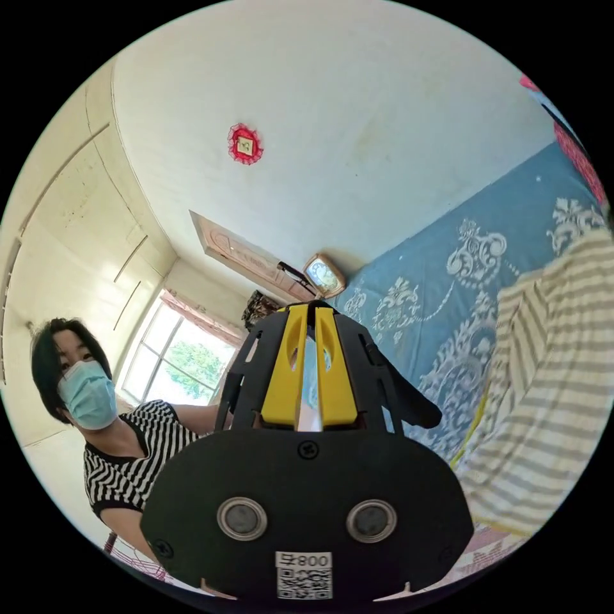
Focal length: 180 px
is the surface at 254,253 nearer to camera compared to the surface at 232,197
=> No
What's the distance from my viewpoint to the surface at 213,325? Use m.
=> 3.39
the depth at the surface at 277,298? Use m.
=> 2.94
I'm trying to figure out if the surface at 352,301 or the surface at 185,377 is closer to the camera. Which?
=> surface at 352,301
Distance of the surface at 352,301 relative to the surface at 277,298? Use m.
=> 1.92
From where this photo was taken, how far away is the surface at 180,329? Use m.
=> 3.35
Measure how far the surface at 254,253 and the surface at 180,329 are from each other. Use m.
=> 2.77
